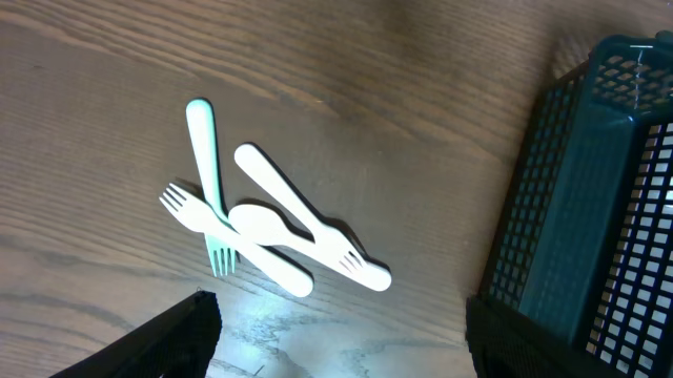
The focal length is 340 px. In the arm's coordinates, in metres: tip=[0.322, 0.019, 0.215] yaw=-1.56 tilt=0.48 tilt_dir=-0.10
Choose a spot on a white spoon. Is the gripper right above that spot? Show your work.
White spoon: pixel (256, 221)
Going straight down, the gripper lands at: (323, 230)
Gap right in the image ≈ -0.061 m
Gap up in the image ≈ 0.008 m
Image right, in the arm's axes = (cos(yaw), sin(yaw)) = (cos(-1.56), sin(-1.56)) = (0.011, -1.000)
Image up, in the arm's axes = (-sin(yaw), cos(yaw)) = (1.000, 0.011)
Move = gap right · image right + gap up · image up = -0.061 · (0.011, -1.000) + 0.008 · (1.000, 0.011) = (0.007, 0.061) m
Target = tip + move = (0.322, 0.019) + (0.007, 0.061) = (0.329, 0.080) m
Length of the move = √(0.007² + 0.061²) = 0.061 m
Lined up (within 0.02 m)? 0.061 ≥ 0.02, so no
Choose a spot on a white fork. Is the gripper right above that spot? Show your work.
White fork: pixel (190, 210)
Going straight down, the gripper lands at: (323, 230)
Gap right in the image ≈ -0.117 m
Gap up in the image ≈ 0.016 m
Image right, in the arm's axes = (cos(yaw), sin(yaw)) = (cos(-1.56), sin(-1.56)) = (0.011, -1.000)
Image up, in the arm's axes = (-sin(yaw), cos(yaw)) = (1.000, 0.011)
Move = gap right · image right + gap up · image up = -0.117 · (0.011, -1.000) + 0.016 · (1.000, 0.011) = (0.015, 0.117) m
Target = tip + move = (0.322, 0.019) + (0.015, 0.117) = (0.337, 0.136) m
Length of the move = √(0.015² + 0.117²) = 0.118 m
Lined up (within 0.02 m)? 0.118 ≥ 0.02, so no
